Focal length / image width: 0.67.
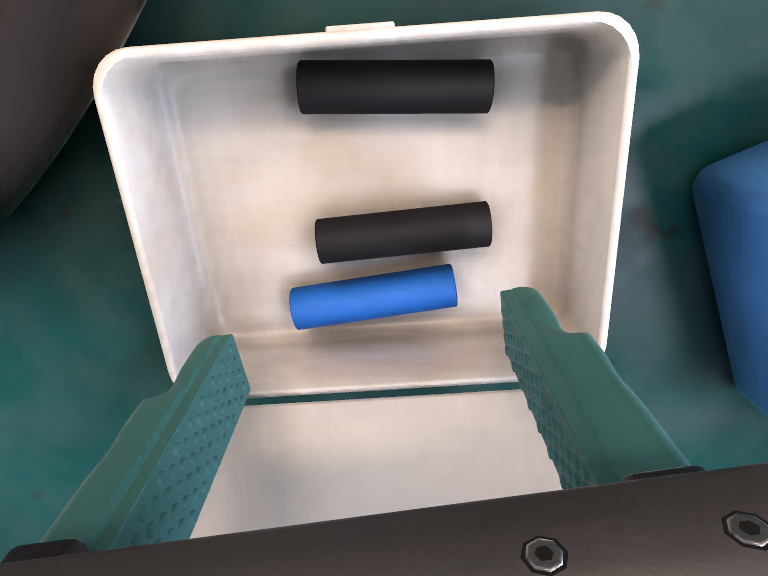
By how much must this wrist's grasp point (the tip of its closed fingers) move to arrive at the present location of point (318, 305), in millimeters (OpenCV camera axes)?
(-19, -9, 35)

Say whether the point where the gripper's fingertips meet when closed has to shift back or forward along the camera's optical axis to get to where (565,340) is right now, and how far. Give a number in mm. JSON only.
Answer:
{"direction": "back", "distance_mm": 38}

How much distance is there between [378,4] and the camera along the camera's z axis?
0.17m

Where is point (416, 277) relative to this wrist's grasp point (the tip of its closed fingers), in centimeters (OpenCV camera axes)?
(1.6, -1.9, 3.4)

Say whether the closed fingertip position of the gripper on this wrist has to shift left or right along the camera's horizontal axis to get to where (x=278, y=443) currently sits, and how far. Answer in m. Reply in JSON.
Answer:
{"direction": "left", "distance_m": 0.029}

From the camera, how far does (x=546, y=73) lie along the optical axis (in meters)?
0.17

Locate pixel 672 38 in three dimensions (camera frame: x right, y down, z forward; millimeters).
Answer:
(94, -82, 170)

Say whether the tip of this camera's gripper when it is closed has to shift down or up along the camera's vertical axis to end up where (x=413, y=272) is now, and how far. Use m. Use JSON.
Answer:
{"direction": "up", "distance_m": 0.021}

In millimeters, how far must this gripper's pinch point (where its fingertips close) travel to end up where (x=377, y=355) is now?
41

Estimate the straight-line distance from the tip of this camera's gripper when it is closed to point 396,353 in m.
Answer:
0.04

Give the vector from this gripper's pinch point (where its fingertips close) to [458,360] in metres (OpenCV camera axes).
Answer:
(0.031, 0.010, 0.033)

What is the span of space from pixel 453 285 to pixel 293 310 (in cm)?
5.8

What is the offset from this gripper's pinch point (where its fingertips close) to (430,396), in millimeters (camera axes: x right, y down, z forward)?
(19, 20, 19)

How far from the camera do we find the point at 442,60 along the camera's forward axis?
16.0 cm

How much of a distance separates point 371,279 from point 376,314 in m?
0.01

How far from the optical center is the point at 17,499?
24.6 centimetres

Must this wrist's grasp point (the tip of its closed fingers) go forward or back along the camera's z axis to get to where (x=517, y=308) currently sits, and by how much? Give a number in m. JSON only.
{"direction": "back", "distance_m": 0.019}

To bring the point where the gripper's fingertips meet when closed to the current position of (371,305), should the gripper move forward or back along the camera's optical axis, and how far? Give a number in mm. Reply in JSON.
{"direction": "forward", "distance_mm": 34}

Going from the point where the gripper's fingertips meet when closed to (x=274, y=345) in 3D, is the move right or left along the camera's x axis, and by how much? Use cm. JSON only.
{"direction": "left", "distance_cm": 3.9}

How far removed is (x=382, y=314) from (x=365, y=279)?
14 millimetres
